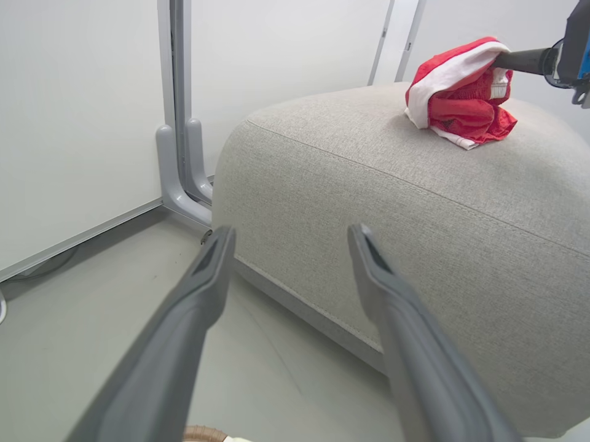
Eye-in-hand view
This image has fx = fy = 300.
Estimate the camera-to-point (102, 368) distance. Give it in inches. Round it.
~17 in
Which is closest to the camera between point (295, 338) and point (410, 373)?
point (410, 373)
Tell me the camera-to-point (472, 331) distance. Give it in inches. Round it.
~12 in
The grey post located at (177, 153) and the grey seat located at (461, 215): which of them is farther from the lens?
the grey post
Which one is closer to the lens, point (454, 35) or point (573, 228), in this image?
point (573, 228)
